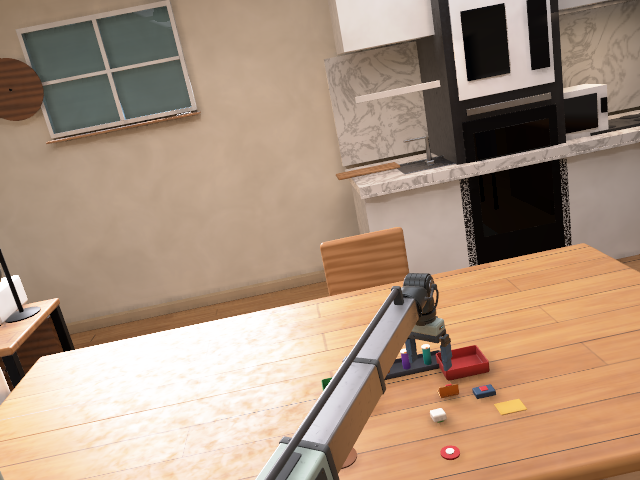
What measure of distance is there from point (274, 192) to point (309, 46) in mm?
1156

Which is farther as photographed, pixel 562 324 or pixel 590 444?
pixel 562 324

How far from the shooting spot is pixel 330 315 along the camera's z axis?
2195 millimetres

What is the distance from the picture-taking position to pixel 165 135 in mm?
4303

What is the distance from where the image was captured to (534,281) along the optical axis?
214.0 cm

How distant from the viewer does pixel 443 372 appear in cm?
164.4

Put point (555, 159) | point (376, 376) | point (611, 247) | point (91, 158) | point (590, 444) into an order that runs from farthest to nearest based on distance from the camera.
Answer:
point (91, 158) > point (611, 247) > point (555, 159) > point (590, 444) > point (376, 376)

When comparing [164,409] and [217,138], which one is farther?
[217,138]

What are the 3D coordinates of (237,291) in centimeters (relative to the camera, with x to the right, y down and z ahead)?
(-68.5, 42.8, 461.6)

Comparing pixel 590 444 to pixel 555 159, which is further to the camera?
pixel 555 159

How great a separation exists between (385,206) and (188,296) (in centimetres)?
195.0

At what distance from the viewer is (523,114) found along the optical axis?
362.2 centimetres

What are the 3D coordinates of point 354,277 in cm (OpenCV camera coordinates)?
(18.4, 20.0, 297.0)

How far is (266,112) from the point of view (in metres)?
4.32

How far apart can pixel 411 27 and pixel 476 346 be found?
2529mm

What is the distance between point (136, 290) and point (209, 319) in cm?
75.3

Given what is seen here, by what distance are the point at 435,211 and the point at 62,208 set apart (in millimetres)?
2886

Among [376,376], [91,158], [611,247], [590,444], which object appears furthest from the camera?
[91,158]

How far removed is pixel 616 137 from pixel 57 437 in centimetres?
360.6

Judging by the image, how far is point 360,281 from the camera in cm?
298.0

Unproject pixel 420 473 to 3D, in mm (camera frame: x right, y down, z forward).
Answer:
(233, 541, 1288)

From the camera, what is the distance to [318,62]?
13.942ft

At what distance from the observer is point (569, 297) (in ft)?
6.44
